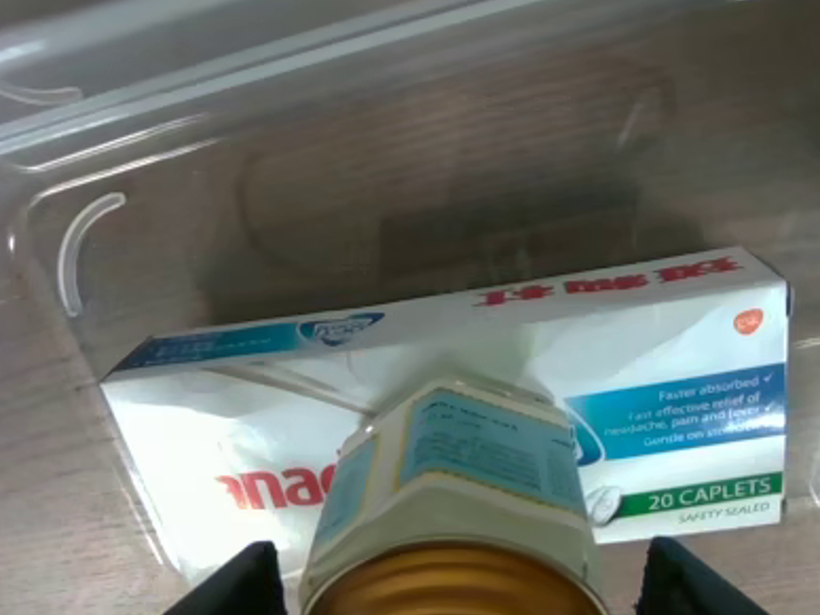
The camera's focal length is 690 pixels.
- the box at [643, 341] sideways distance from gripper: 0.030 m to the right
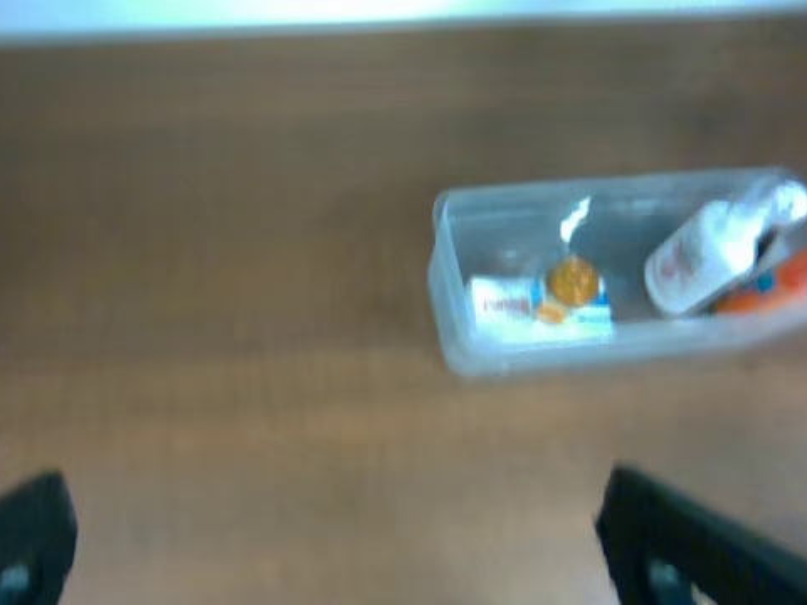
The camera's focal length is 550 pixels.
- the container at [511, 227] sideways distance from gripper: 0.148 m to the right
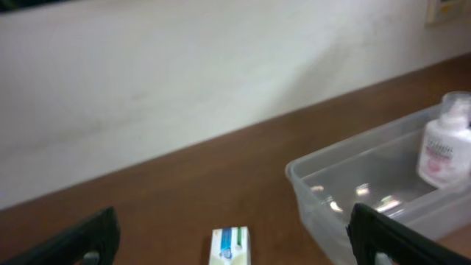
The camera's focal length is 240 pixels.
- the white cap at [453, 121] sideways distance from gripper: 0.297 m to the right
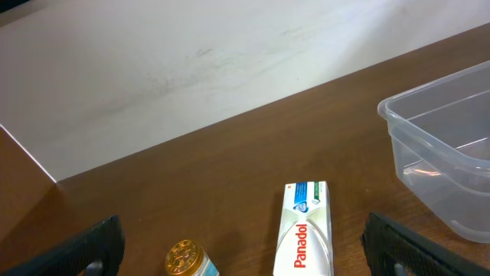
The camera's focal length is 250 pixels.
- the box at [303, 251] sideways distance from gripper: 0.056 m to the right
